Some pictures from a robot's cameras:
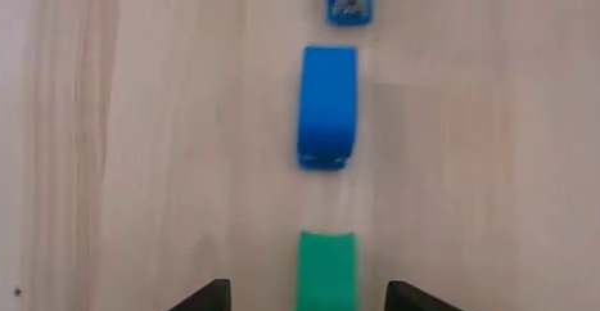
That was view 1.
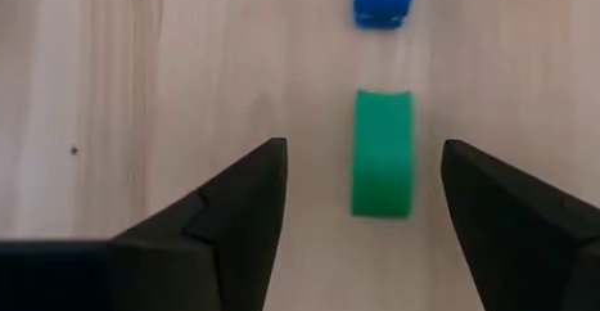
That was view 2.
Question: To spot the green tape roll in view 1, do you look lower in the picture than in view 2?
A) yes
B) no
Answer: A

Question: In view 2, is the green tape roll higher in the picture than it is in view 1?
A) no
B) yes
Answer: B

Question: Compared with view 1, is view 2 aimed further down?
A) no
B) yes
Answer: B

